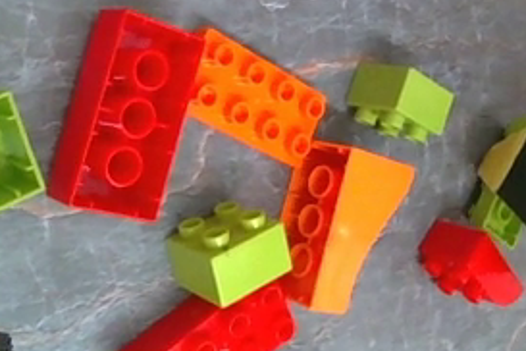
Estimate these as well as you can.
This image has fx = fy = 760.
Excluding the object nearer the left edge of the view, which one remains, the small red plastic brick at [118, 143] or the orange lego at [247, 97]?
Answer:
The orange lego.
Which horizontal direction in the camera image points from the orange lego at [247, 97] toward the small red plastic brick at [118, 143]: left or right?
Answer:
Left.
